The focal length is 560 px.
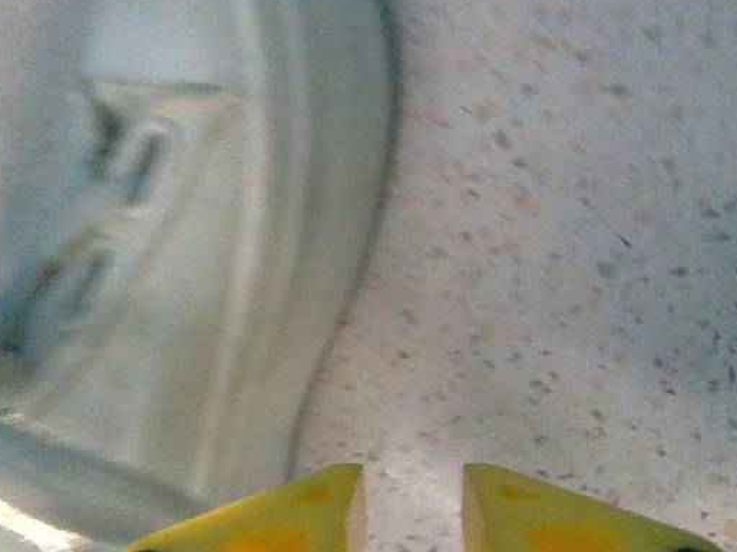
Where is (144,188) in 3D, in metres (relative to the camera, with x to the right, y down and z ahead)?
(-0.051, -0.020, 0.130)

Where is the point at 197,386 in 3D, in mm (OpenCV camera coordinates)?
(-39, 25, 131)

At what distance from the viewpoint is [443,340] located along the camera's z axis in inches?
5.73

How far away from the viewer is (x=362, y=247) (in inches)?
6.03

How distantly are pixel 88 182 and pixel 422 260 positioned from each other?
0.282 feet

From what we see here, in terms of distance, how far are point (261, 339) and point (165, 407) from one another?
0.026 m

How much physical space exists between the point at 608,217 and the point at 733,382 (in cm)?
4.2

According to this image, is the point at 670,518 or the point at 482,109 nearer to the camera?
the point at 670,518

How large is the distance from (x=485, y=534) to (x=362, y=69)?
107 mm

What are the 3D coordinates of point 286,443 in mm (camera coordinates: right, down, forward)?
(-24, 50, 168)

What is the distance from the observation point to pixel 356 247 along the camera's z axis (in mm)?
150

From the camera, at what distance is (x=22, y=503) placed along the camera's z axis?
101 mm

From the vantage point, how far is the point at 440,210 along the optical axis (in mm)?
146

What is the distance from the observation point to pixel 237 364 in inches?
5.27

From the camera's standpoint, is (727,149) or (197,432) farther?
(197,432)

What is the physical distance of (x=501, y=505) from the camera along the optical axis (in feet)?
0.239

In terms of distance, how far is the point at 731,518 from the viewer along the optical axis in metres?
0.108

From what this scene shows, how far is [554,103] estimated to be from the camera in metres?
0.128

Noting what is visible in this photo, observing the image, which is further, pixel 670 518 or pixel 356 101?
pixel 356 101

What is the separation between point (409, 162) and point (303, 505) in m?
0.099
